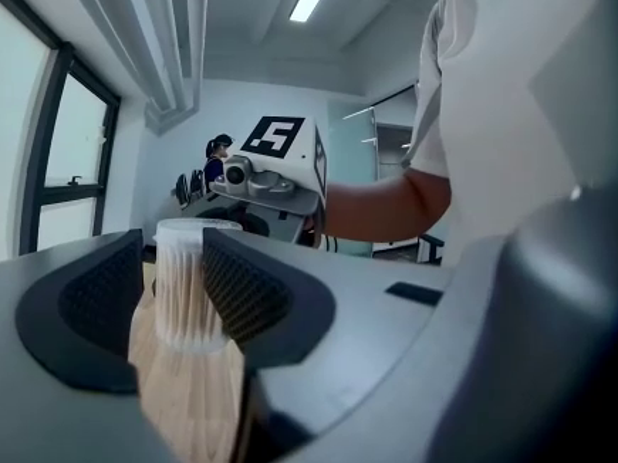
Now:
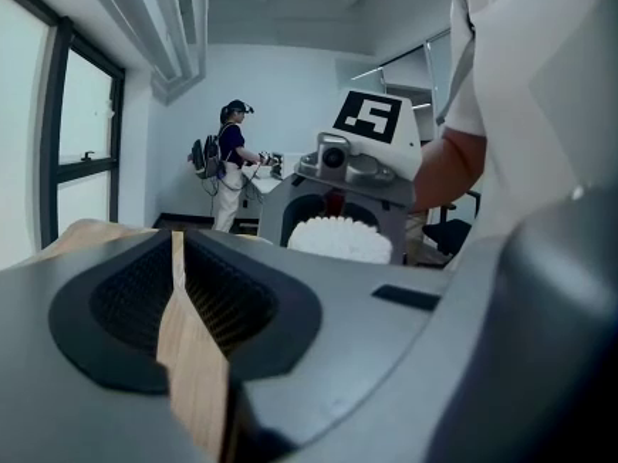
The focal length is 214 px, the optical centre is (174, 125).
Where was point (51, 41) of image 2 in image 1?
[51, 64]
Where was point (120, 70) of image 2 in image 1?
[115, 98]
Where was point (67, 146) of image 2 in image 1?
[55, 169]
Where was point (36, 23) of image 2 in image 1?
[37, 44]
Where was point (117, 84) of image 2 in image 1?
[111, 111]
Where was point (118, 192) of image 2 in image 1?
[102, 219]
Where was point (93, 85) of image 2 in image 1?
[87, 111]
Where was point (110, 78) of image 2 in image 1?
[105, 105]
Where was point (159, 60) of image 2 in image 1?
[155, 91]
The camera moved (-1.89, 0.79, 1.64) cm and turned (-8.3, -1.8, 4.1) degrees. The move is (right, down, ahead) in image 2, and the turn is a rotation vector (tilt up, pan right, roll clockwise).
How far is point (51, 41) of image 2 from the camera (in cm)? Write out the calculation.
In image 1: (51, 64)
Lens distortion: too large to triangulate
Depth by eye ≈ 107.0 cm
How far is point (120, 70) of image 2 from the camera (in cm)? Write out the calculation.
In image 1: (115, 98)
Lens distortion: small
Without the rotation = (115, 98) rotated by (8.3, 1.8, -4.1) degrees = (118, 70)
Disparity in x = 118 − 120 = -2 px, too small to triangulate
Depth by eye ≈ 192.3 cm
